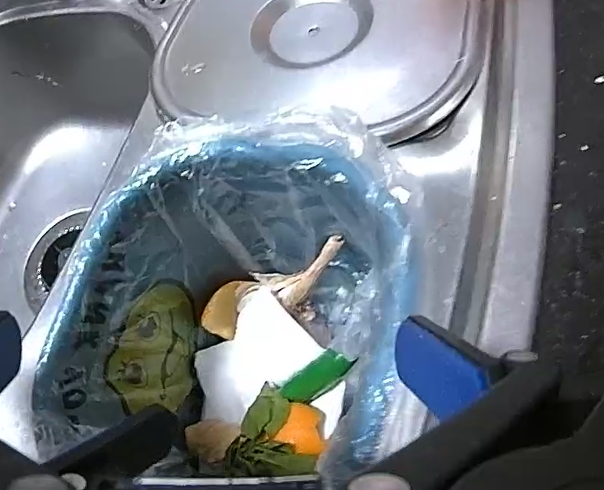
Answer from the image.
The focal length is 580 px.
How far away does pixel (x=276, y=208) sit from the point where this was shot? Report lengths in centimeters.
approximately 31.5 centimeters
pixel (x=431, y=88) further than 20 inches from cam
no
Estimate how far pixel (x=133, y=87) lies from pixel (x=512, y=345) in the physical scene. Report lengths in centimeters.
approximately 39.6 centimeters
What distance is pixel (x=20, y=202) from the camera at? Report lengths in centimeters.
approximately 54.7 centimeters
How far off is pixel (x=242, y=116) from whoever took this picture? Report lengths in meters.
approximately 0.298 meters
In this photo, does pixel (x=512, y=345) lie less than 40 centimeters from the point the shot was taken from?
yes
